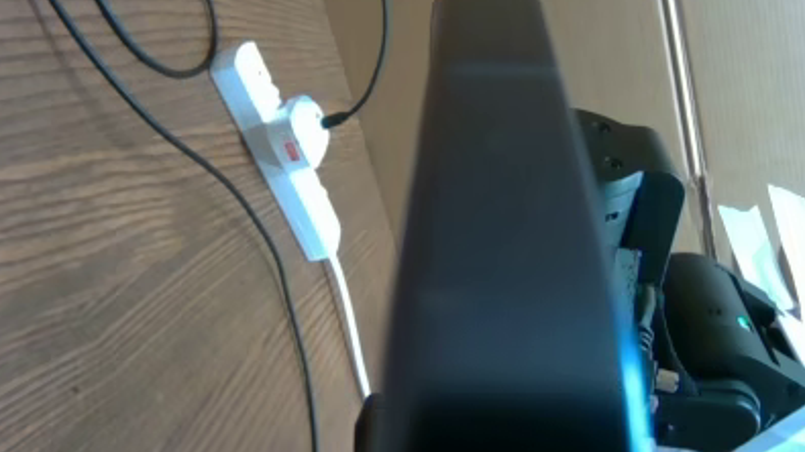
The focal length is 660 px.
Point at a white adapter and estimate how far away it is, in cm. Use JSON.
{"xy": [286, 137], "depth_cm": 54.2}
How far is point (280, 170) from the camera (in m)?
0.567
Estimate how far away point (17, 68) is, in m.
0.323
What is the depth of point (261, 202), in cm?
55.6
